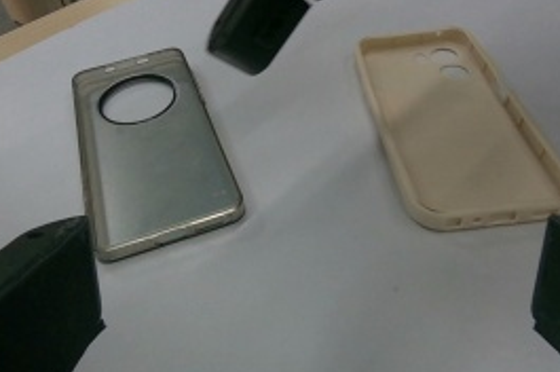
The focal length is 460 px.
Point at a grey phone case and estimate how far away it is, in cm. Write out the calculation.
Position in the image: (161, 193)
Edges: (82, 170), (214, 131)
Span in pixels = √((214 - 82)² + (170 - 131)²) = 138 px
Actual span ≈ 8.2 cm
Distance from the camera = focal length × actual span / span in pixels = 460 × 8.2 / 138 = 27.3 cm
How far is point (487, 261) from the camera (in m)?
0.21
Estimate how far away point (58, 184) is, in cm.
26.7
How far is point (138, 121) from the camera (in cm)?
30.1
